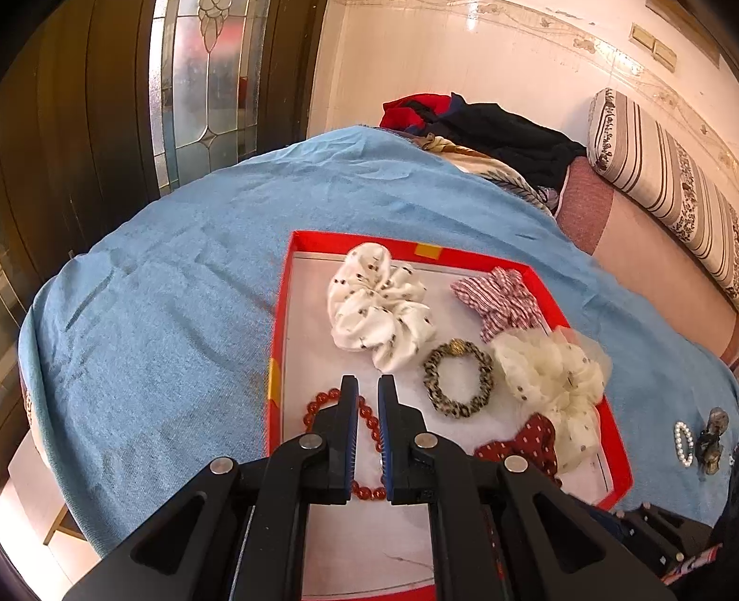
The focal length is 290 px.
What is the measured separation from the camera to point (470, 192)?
46.5cm

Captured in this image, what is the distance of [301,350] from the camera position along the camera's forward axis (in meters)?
0.189

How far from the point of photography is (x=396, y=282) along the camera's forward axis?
0.676 ft

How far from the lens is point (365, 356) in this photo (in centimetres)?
19.4

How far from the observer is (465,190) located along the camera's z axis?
1.528ft

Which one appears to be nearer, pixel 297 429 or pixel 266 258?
pixel 297 429

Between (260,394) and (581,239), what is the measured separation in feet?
2.164

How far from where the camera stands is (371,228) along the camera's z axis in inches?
12.89

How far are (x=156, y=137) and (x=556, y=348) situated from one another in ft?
2.737

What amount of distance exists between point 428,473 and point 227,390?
0.140 meters

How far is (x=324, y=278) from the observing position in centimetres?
24.0

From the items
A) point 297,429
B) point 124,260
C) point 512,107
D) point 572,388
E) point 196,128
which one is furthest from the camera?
point 512,107

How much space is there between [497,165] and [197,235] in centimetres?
56.7

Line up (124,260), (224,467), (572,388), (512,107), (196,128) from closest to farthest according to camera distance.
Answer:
1. (224,467)
2. (572,388)
3. (124,260)
4. (196,128)
5. (512,107)

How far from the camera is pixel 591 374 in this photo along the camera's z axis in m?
0.177

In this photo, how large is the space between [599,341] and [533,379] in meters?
0.212

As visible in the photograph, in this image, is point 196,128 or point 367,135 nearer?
point 367,135

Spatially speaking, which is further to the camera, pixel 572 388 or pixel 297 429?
pixel 572 388

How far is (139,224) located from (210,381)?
0.849 feet

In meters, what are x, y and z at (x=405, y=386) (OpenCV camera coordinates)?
(0.023, 0.055, 0.180)

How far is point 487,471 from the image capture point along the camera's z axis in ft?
0.219

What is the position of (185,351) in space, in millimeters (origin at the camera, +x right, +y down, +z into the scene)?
(-129, 35, 171)

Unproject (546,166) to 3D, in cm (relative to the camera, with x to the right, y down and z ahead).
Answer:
(42.2, -32.3, 54.5)
